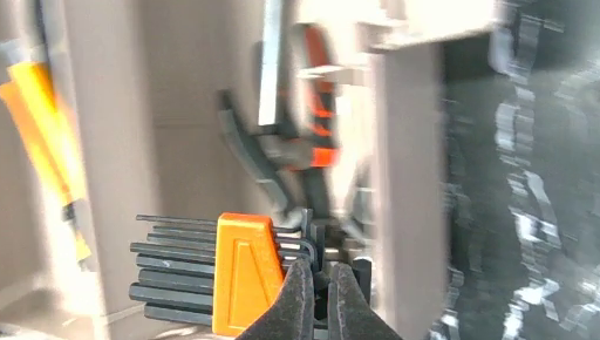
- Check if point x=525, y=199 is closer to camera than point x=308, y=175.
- Yes.
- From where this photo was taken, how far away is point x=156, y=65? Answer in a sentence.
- The camera is 329 mm from point x=156, y=65.
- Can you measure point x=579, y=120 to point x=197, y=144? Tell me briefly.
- roughly 251 mm
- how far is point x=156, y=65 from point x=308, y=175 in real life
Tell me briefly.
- About 121 mm, straight-line.
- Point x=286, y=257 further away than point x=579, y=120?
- No.
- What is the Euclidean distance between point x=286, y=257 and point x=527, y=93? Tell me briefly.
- Close to 196 mm.
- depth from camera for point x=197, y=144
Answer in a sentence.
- It's roughly 378 mm from the lens.
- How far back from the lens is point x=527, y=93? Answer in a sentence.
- That's 279 mm.
